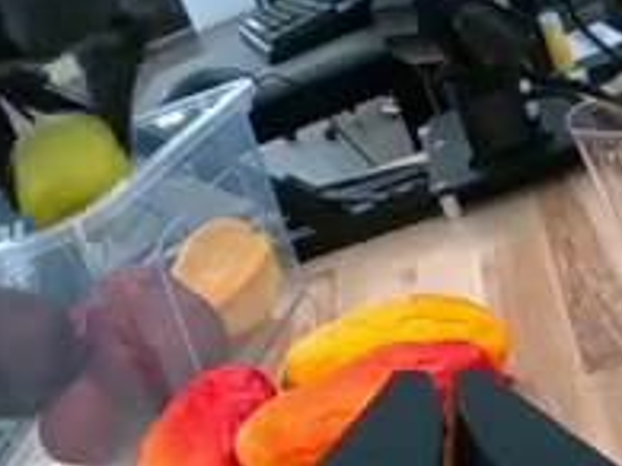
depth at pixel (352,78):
118.4 centimeters
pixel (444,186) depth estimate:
74.5 centimeters
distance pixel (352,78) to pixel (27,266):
72.8 centimeters
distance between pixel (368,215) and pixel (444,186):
6.6 centimeters
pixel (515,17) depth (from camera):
72.3 centimeters
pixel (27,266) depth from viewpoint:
50.7 centimeters
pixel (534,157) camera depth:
73.3 centimeters
